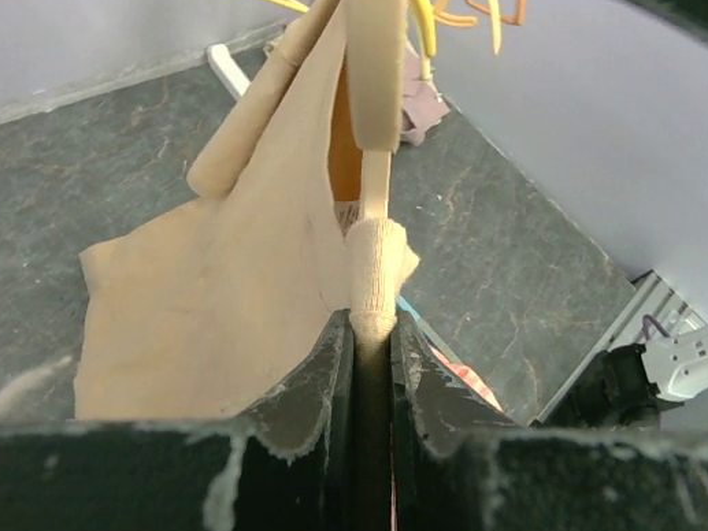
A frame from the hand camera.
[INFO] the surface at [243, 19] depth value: 81.6 centimeters.
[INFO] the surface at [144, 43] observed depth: 72.3 centimeters.
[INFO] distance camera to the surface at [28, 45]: 61.6 centimeters.
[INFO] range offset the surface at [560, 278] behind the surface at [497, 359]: 10.9 centimeters.
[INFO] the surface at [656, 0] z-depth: 19.1 centimeters.
